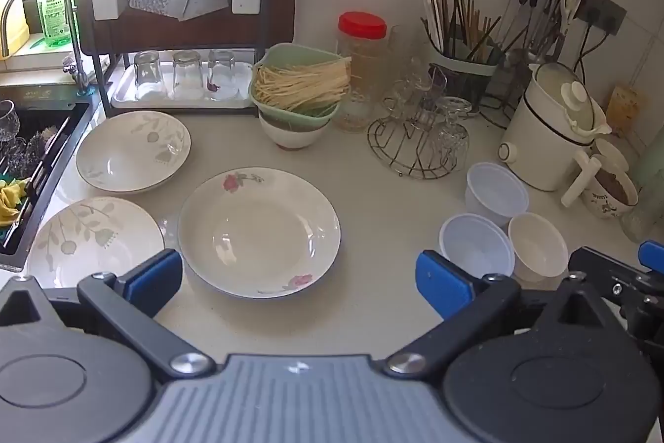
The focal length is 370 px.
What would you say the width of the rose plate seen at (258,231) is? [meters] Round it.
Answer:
Approx. 0.21m
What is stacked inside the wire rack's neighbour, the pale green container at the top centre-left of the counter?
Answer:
Dry-looking noodles
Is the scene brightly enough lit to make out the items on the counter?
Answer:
Yes, it is well lit
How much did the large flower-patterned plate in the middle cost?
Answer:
The photo can't tell us what the plate cost.
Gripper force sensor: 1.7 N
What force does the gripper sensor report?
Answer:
1.7 N
